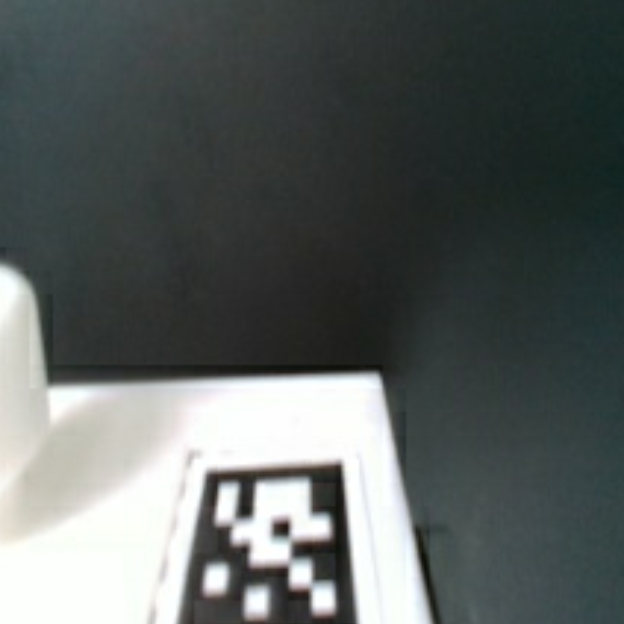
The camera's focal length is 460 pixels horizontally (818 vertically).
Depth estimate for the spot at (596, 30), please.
The z-distance from the camera to the spot at (596, 30) is 9.3cm.
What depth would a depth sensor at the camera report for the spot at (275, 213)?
The scene depth at the spot at (275, 213) is 10.0cm.
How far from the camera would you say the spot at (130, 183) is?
Measured from the camera, the spot at (130, 183) is 10.0cm away.
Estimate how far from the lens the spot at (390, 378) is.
Measured from the camera, the spot at (390, 378) is 10.5cm away.
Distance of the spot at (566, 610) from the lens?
The image puts the spot at (566, 610) at a depth of 11.3cm.
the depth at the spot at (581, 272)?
In camera coordinates, the spot at (581, 272) has a depth of 10.0cm.
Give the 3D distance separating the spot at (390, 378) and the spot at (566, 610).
The spot at (390, 378) and the spot at (566, 610) are 5.5cm apart.
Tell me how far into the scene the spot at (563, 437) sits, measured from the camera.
The estimated depth of the spot at (563, 437) from the camera is 10.6cm.
